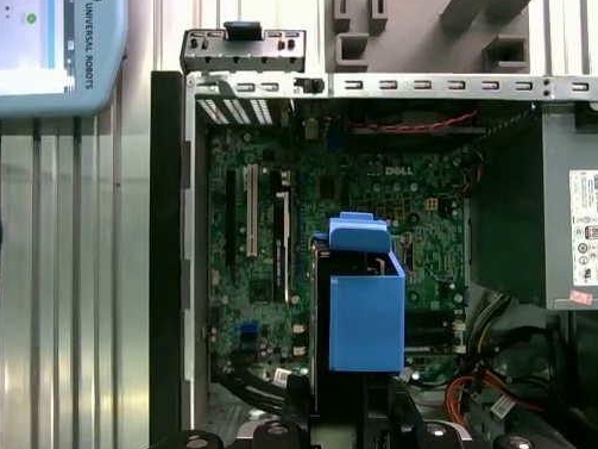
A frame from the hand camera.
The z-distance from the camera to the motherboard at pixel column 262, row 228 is 0.448 meters.
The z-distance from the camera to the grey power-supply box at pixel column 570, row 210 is 0.306 meters.
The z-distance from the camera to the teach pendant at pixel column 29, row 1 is 0.442 meters.
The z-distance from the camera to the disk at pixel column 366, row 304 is 0.123 meters.
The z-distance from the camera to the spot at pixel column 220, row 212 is 0.451 meters.
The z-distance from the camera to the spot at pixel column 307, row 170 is 0.450 meters.
